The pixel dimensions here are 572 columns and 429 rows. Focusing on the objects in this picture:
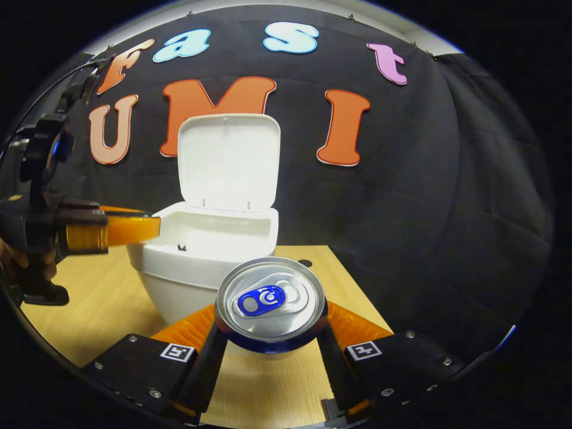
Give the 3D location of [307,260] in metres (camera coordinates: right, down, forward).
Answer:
(0.082, 0.189, 0.678)

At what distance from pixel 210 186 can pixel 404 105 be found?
0.699 m

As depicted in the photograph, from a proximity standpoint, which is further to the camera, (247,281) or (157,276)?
(157,276)

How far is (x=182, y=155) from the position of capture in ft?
0.986

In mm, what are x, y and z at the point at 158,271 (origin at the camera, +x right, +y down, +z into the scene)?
(-147, 75, 175)

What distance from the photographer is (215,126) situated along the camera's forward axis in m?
0.278

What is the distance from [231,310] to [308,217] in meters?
0.600

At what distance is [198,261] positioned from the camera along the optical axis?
16.8 centimetres

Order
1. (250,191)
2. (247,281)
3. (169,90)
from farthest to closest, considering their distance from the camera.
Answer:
1. (169,90)
2. (250,191)
3. (247,281)

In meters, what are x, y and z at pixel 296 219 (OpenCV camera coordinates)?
(0.038, 0.020, 0.677)

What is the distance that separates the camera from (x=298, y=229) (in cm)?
70.1

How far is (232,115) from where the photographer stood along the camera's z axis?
0.266 metres

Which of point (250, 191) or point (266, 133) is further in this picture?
point (250, 191)

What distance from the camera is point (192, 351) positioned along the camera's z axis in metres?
0.056

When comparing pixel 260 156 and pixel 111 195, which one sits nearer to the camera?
pixel 260 156

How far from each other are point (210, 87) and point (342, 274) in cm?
79.8

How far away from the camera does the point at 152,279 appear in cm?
18.5

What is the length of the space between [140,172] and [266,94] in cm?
51.3

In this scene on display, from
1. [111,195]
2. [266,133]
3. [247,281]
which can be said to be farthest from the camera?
[111,195]

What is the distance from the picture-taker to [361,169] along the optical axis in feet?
1.945

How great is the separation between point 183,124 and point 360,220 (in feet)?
2.167

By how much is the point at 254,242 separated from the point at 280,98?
46.1 cm

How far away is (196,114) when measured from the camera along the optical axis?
0.445 meters
